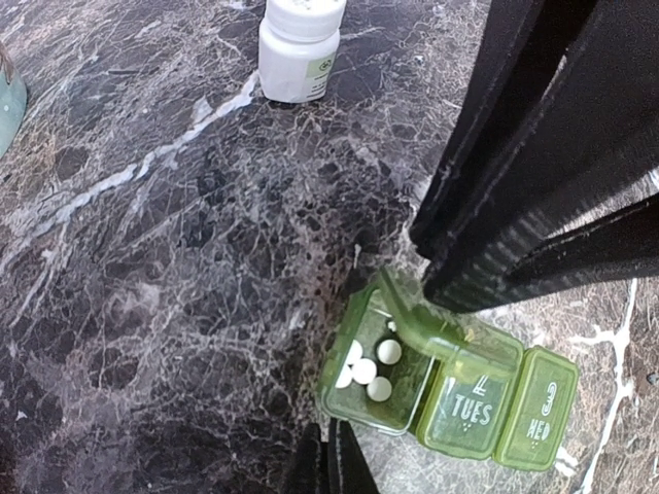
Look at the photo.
What depth does the camera see the spot at 446,120 at, in centimeters?

The depth is 14.7 cm.

Distance, the spot at 381,126 to the spot at 338,188, in centimeters?

I'd say 3.6 cm.

At what distance from the camera does the spot at 454,202 appear, in centimeters?

The spot at 454,202 sits about 6.8 cm away.

What distance is the spot at 201,280 from the camera at, in centimeters?

Approximately 11.3 cm.

